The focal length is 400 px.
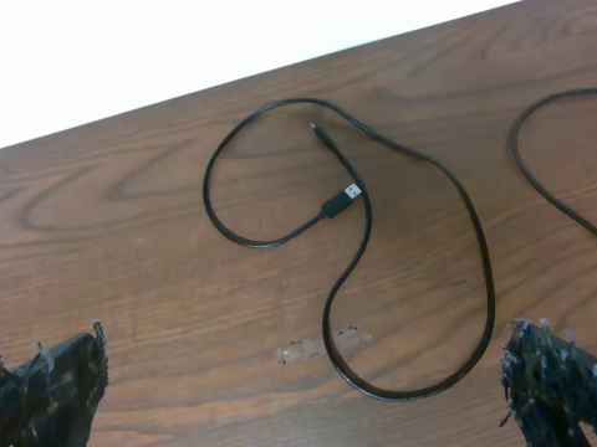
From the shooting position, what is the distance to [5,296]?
1.319ft

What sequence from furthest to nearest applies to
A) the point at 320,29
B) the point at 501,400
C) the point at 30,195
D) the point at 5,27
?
the point at 30,195
the point at 320,29
the point at 5,27
the point at 501,400

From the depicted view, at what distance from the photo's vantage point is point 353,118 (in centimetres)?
41.5

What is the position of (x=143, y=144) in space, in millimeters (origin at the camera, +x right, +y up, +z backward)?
(-172, 88, -446)

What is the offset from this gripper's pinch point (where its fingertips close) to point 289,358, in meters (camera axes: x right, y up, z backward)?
(-0.006, -0.079, -0.244)

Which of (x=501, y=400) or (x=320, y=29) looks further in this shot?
(x=320, y=29)

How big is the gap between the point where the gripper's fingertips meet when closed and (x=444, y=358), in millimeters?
265

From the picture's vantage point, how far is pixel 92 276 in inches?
15.59

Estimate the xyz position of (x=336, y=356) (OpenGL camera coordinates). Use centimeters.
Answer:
(3.1, -11.0, -33.3)

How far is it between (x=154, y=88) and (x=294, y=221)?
0.728ft

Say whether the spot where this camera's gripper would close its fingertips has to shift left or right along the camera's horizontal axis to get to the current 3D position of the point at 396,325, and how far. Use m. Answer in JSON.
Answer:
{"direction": "right", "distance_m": 0.082}

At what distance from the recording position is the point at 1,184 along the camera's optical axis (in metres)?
0.46

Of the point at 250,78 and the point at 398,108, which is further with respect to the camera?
the point at 250,78

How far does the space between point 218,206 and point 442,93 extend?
25.5 centimetres

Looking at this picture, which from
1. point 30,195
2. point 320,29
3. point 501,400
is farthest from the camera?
point 30,195

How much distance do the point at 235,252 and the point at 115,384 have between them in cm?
15.7

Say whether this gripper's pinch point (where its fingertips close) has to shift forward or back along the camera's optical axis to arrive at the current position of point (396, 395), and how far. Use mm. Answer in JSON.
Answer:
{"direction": "forward", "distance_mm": 221}

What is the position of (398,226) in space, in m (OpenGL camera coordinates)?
(0.091, -0.003, -0.367)

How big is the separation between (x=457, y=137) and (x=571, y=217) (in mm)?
121

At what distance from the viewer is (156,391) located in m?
0.35

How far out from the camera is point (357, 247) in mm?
366

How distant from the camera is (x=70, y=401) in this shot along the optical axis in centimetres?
8.1

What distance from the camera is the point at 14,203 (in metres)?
0.44

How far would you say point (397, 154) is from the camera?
39.4cm

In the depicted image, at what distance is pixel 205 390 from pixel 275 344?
0.230ft

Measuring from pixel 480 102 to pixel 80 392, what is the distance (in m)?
0.42

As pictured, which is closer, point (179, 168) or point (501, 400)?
point (501, 400)
